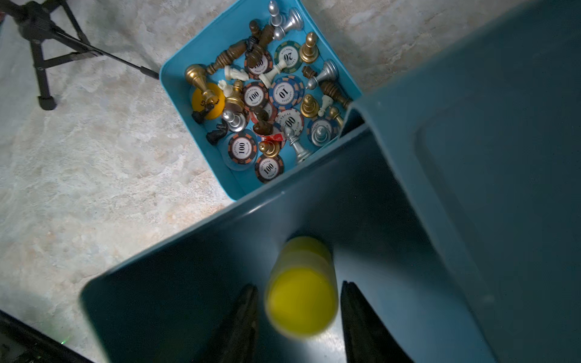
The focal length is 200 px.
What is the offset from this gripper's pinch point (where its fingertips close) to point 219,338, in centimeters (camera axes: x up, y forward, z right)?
(0.3, -3.0, -2.5)

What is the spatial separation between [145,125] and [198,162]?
0.319 feet

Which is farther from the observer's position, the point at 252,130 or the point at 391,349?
the point at 252,130

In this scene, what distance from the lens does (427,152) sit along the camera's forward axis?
0.05 metres

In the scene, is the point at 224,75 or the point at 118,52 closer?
the point at 224,75

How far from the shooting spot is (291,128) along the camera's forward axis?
0.27 metres

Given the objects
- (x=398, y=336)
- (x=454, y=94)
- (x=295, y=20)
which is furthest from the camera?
(x=295, y=20)

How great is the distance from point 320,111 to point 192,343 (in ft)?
0.79

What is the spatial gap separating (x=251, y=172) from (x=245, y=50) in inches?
6.05

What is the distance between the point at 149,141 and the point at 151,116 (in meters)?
0.03

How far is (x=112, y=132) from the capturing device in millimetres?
304

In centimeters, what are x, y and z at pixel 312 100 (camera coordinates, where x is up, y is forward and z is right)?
(9.2, 25.6, 2.3)

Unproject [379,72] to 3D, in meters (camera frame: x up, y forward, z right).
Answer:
(0.130, 0.265, 0.111)

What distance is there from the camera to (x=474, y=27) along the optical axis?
0.26 metres

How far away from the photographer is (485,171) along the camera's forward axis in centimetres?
5.1

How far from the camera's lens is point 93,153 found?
1.011 ft

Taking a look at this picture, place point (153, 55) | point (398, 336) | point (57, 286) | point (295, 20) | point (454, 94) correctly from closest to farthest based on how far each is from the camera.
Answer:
1. point (454, 94)
2. point (398, 336)
3. point (295, 20)
4. point (153, 55)
5. point (57, 286)

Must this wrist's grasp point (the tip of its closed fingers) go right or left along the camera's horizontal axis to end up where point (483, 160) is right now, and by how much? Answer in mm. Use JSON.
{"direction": "right", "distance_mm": 47}

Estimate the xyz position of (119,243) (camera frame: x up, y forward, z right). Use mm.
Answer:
(-91, 307, -263)

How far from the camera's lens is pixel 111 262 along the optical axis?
0.31 m

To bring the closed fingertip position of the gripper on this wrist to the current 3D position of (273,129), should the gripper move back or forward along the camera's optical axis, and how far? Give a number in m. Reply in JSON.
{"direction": "forward", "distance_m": 0.175}

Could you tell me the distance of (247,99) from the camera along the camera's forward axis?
0.891 feet

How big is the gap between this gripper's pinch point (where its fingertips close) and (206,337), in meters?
0.06

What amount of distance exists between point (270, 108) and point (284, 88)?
3.0cm

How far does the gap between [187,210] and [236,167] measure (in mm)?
96

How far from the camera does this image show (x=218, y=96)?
276 mm

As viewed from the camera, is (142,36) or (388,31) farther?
(142,36)
